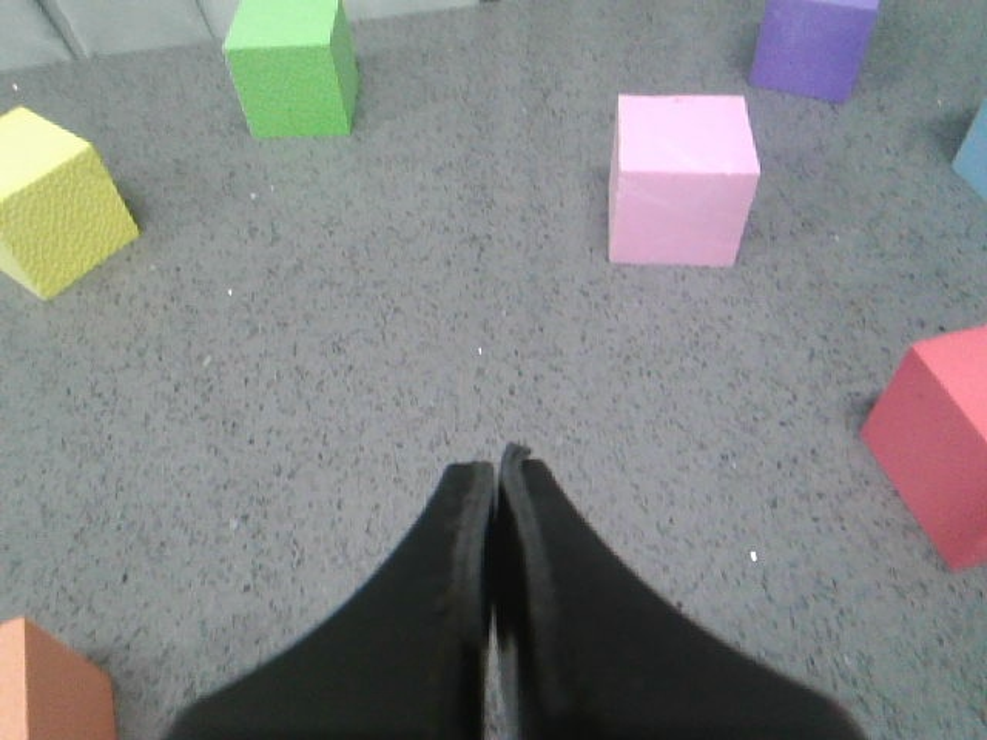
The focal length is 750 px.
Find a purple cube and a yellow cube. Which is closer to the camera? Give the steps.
Purple cube: at (810, 54), depth ≈ 45.4 cm
Yellow cube: at (67, 219), depth ≈ 37.9 cm
Compare the depths: 37.9 < 45.4
Closer: yellow cube
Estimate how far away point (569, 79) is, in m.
0.502
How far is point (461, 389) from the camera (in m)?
0.342
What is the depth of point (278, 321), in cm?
37.4
